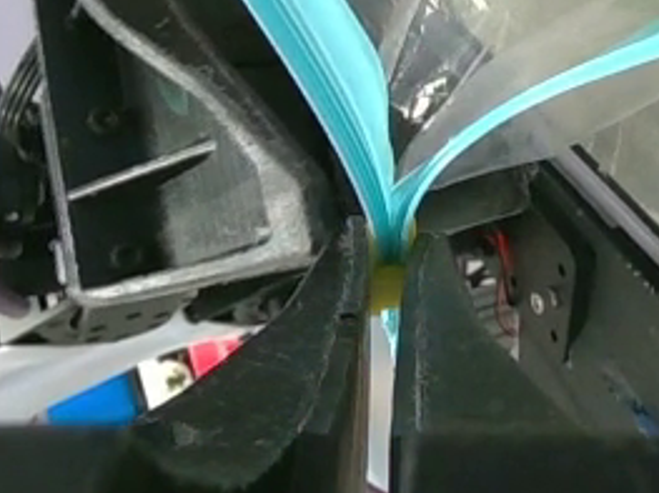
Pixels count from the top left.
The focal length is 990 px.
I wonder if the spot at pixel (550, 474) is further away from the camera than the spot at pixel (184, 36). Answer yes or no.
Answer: no
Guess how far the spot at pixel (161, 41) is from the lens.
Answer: roughly 0.186 meters
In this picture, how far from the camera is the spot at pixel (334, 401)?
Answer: roughly 0.086 meters
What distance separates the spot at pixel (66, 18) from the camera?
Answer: roughly 0.214 meters
